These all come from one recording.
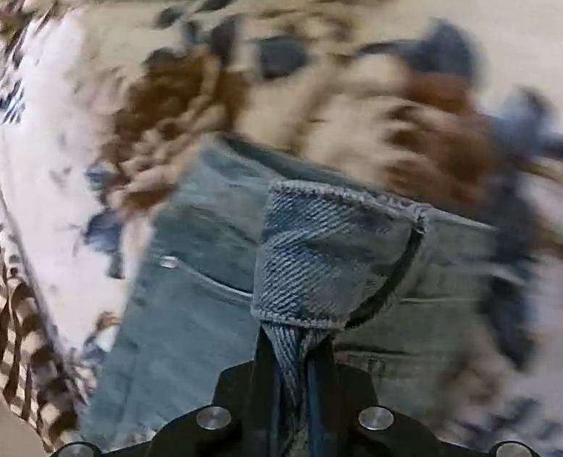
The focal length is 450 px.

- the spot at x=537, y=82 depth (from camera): 7.3 inches
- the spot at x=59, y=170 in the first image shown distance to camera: 14.7 inches
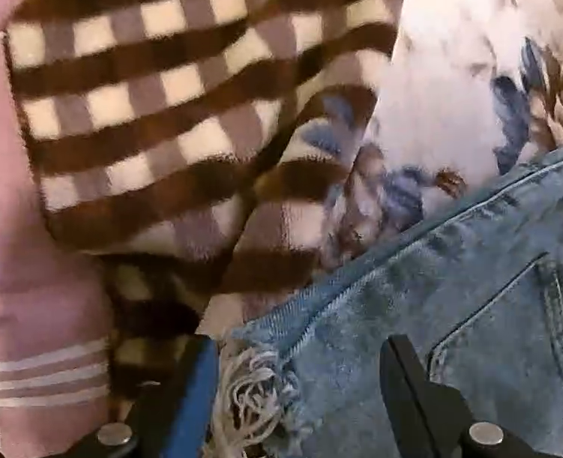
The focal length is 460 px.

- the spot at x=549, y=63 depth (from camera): 11.3 inches
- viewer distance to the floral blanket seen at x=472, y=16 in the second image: 9.9 inches
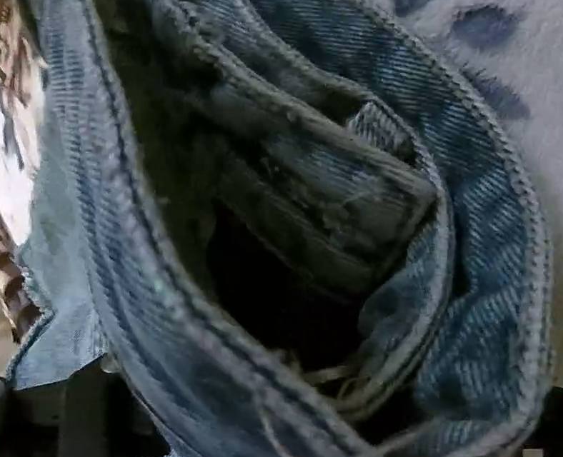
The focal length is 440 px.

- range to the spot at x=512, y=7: 3.0 inches
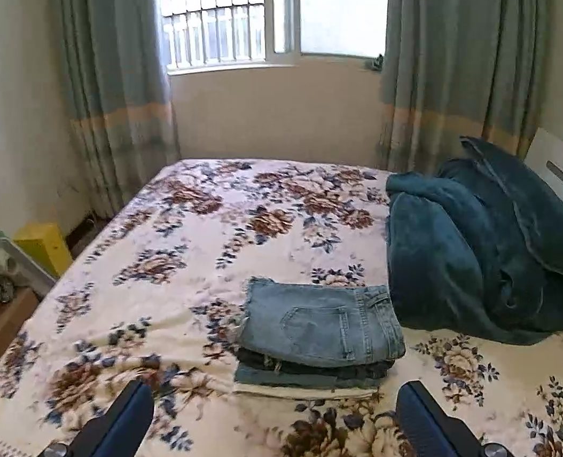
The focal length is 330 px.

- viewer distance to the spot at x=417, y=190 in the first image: 8.6 inches
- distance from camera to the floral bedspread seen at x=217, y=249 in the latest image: 44.5 inches
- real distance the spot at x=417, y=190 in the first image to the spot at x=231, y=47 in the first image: 6.3 inches
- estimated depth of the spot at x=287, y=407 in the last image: 25.2 inches
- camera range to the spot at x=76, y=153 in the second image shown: 6.2 inches
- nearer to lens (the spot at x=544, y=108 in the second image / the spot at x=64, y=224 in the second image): the spot at x=64, y=224 in the second image
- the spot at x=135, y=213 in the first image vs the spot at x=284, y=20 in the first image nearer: the spot at x=284, y=20 in the first image
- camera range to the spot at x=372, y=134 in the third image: 3.6 inches
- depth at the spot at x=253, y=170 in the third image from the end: 6.7 inches
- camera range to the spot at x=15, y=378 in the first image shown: 14.3 inches
